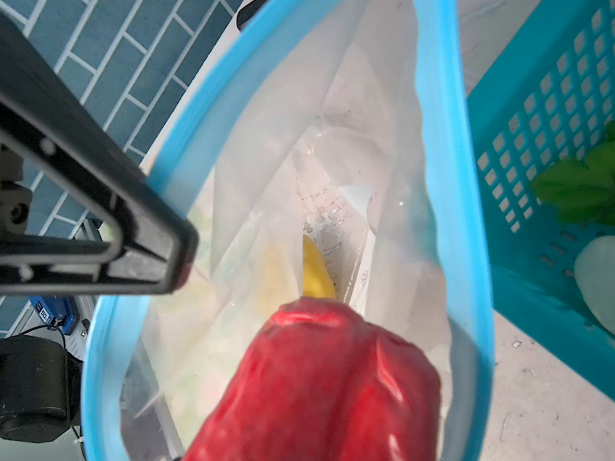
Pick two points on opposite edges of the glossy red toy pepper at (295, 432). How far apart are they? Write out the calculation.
Physical span ≈ 5.1 cm
Opposite edges: (199, 431), (438, 434)
Span in pixels = √((438 - 199)² + (434 - 431)²) = 239 px
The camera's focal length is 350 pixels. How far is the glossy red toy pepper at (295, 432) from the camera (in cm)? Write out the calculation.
Depth = focal length × physical span / span in pixels = 350 × 5.1 / 239 = 7.5 cm
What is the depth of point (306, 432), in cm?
7.3
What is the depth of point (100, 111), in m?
0.510
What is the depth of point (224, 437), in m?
0.073
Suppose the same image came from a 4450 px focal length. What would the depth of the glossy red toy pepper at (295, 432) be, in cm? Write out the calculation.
Depth = focal length × physical span / span in pixels = 4450 × 5.1 / 239 = 95.0 cm
